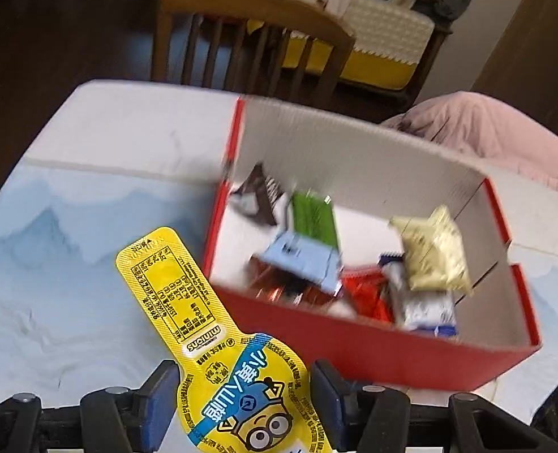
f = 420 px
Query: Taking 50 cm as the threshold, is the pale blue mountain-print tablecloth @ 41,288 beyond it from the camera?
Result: no
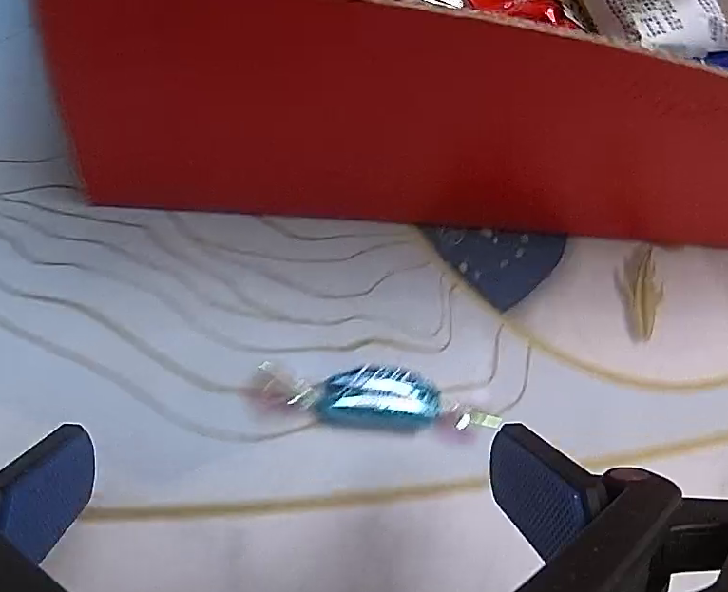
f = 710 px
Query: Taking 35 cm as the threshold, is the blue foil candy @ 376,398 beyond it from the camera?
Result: no
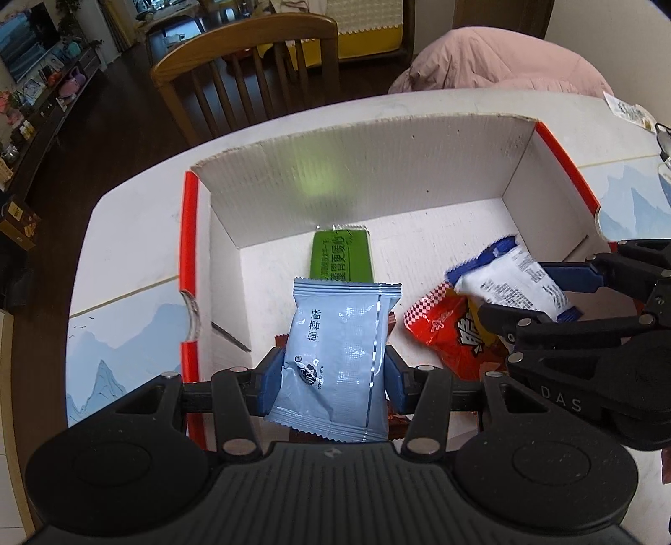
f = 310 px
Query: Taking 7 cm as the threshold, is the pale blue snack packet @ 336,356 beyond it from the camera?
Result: yes
